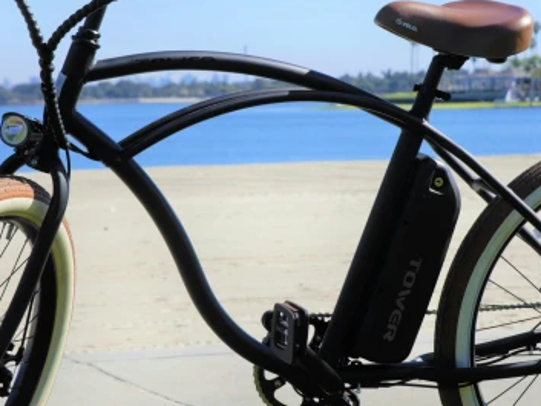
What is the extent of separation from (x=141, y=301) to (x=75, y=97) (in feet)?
16.8

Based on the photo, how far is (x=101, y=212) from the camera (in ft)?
44.1

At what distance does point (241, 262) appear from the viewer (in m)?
9.41

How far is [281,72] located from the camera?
8.70 feet

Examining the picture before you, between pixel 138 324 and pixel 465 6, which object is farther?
pixel 138 324

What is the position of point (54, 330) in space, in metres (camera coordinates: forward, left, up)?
(2.88, 0.55, -0.32)

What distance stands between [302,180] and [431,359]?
17.1m

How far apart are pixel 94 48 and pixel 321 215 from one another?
10794mm

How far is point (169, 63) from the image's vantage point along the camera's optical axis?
2633 mm

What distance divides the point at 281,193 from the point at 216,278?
8092mm

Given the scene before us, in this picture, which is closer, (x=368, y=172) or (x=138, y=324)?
(x=138, y=324)

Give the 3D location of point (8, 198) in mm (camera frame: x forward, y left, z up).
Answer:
(2478, 575, 11)

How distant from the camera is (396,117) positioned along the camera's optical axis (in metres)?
2.83

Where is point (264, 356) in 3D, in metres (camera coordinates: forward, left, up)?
(2.80, 0.01, -0.38)

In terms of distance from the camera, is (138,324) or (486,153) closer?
(138,324)

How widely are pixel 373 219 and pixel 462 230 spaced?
27.7 ft

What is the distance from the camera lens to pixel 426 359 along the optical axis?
2.95 m

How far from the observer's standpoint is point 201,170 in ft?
76.4

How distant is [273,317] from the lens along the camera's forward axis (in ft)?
9.41

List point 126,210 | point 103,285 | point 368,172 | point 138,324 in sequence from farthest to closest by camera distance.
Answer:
1. point 368,172
2. point 126,210
3. point 103,285
4. point 138,324

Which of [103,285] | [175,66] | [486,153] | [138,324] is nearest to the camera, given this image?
[175,66]

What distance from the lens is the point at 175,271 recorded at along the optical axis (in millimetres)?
8788

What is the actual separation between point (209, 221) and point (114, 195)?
10.1 ft
